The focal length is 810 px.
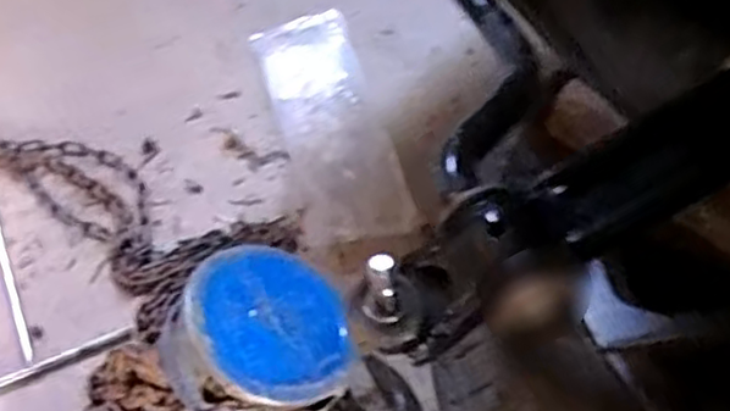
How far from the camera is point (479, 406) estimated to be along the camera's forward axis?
53.5cm

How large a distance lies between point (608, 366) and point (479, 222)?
0.152m

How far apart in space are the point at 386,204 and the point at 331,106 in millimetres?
158

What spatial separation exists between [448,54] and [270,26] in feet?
0.816

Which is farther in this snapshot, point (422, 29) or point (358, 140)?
point (422, 29)

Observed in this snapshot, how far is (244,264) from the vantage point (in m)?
0.633

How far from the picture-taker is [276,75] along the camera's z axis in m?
1.007

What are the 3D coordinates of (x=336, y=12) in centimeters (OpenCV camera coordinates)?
(-4.0, -26.6, 110.9)

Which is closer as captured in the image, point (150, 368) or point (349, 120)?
point (150, 368)

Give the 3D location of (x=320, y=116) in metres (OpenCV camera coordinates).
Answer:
(-0.052, -0.103, 0.931)

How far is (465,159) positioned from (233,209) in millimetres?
393

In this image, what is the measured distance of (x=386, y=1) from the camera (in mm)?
1088

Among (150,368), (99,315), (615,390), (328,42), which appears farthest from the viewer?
(328,42)

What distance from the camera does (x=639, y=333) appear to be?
1.815 feet

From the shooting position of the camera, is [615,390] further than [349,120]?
No

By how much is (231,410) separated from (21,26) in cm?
75.2

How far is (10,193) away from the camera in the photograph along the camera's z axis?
0.873 metres

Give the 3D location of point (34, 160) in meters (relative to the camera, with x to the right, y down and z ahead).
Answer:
(-0.379, -0.052, 0.910)

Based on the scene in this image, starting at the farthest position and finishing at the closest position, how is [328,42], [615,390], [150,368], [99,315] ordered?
[328,42] → [99,315] → [150,368] → [615,390]

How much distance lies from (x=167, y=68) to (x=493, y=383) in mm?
748

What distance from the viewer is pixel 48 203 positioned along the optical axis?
34.24 inches

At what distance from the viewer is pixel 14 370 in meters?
0.739

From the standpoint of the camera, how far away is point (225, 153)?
36.49 inches
